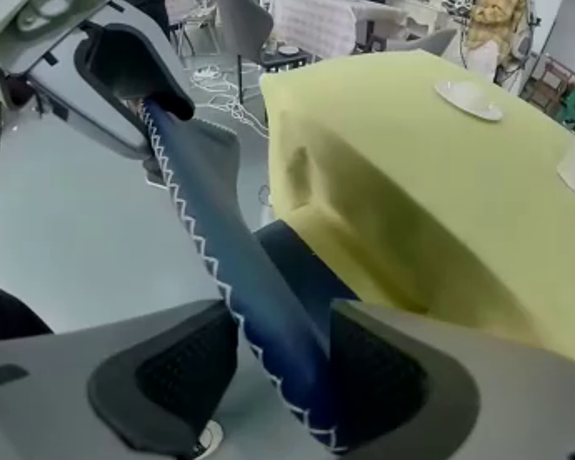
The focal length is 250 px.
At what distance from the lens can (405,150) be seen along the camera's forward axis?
298 mm

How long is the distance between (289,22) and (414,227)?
1755 mm

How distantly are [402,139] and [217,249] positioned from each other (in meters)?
0.309

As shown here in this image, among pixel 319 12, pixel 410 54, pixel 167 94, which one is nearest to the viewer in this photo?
pixel 167 94

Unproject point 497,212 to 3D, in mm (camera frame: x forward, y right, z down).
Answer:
(248, 248, -10)

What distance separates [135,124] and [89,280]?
1115 mm

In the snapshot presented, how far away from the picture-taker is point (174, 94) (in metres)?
0.169

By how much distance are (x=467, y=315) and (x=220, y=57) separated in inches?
113.33

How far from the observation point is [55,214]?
1.070 metres

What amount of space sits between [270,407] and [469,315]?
2.488 feet

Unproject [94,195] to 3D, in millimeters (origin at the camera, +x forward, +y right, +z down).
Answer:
(1169, -1060, -146)

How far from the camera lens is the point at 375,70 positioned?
45.8 cm

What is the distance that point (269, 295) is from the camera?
0.327 ft

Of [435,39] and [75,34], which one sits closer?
[75,34]

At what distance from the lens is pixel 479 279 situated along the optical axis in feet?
0.739

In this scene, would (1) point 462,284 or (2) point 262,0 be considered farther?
(2) point 262,0

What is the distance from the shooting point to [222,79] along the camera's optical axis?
6.307 ft

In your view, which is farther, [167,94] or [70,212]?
[70,212]

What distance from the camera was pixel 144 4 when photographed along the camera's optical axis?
0.528 m

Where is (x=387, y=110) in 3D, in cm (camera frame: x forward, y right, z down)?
(35.4, 16.2, -18.6)

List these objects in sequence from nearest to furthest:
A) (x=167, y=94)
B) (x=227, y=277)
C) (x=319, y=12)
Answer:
(x=227, y=277) < (x=167, y=94) < (x=319, y=12)

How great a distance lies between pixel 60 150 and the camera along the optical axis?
132.9 cm

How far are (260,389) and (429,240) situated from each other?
2.549ft
